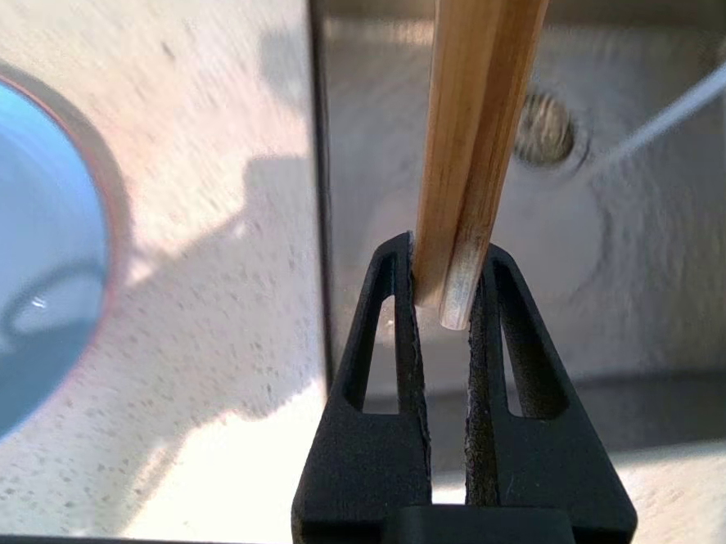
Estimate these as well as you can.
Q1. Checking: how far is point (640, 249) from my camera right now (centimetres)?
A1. about 58.9 cm

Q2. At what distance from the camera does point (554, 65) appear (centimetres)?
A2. about 59.0 cm

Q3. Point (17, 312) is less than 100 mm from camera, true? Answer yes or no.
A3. no

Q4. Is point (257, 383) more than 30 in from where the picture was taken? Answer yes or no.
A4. no

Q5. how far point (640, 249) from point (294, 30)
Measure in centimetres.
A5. about 46.0 cm

